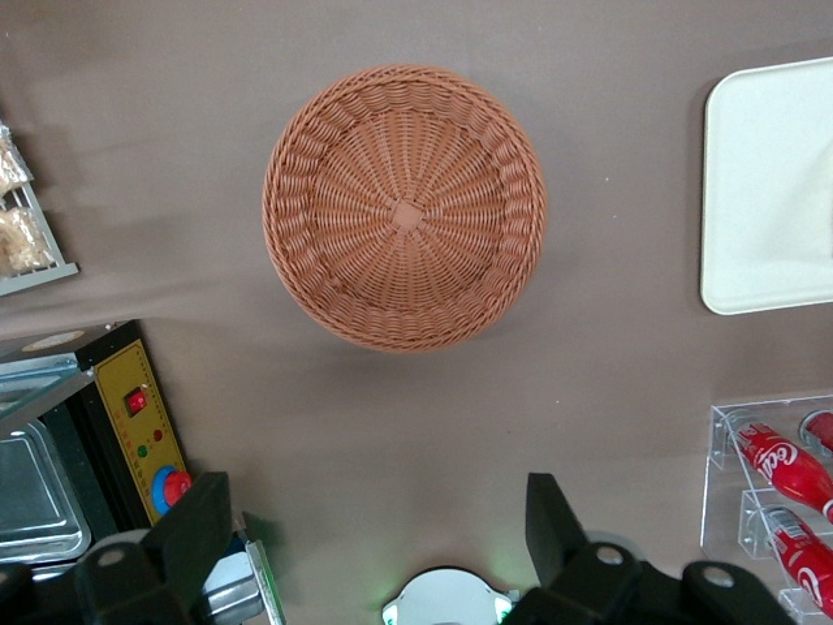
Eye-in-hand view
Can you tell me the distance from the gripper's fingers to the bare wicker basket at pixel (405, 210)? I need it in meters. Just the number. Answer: 0.431
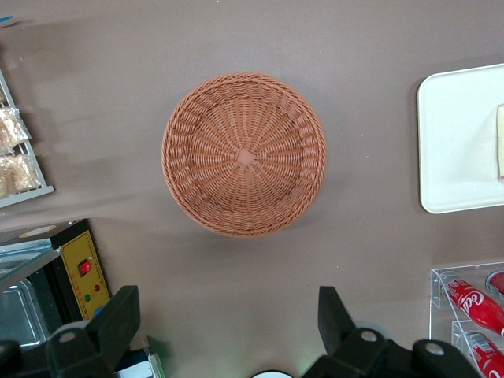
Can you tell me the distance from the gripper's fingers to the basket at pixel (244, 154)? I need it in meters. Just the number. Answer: 0.436
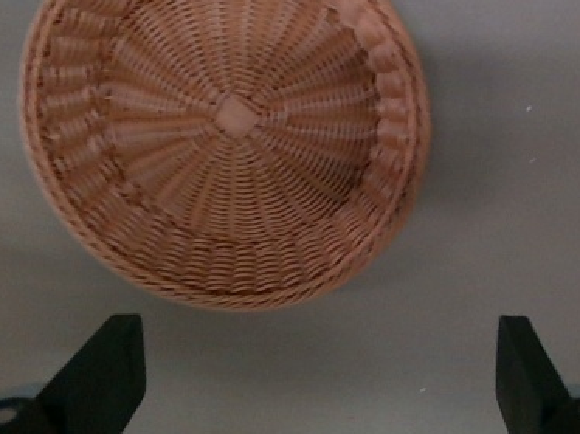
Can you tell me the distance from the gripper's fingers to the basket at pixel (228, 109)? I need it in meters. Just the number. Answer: 0.325
